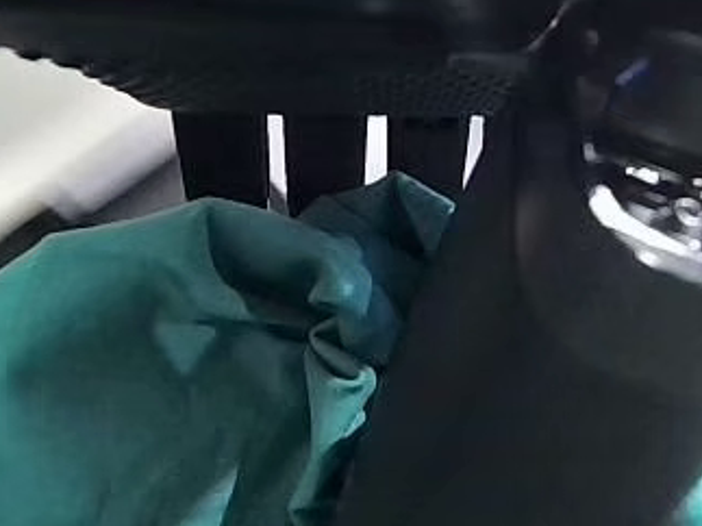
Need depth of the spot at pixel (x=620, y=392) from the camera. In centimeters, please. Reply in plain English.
The spot at pixel (x=620, y=392) is at a depth of 6.0 cm.
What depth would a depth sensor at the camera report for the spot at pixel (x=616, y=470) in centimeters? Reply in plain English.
The distance from the camera to the spot at pixel (x=616, y=470) is 6.5 cm.
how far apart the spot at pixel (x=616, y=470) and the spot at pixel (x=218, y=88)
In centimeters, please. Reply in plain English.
As the crow flies, the spot at pixel (x=616, y=470) to the spot at pixel (x=218, y=88) is 5.9 cm.
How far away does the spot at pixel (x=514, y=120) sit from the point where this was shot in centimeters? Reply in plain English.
The spot at pixel (x=514, y=120) appears at a camera distance of 6.1 cm.
